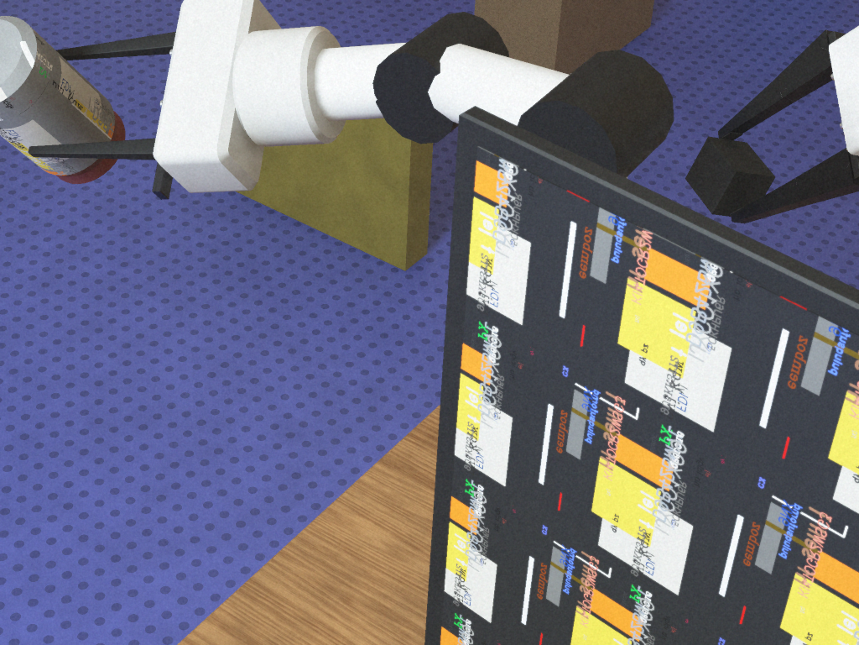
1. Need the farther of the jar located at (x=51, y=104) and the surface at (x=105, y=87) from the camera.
the surface at (x=105, y=87)
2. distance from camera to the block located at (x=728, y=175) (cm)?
106.7 cm
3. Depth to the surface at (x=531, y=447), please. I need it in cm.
56.2 cm
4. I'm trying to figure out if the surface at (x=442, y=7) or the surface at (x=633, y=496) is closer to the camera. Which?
the surface at (x=633, y=496)
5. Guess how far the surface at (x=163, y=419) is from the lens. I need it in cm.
213.9 cm
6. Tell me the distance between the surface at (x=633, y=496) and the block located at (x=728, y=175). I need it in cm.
56.9 cm
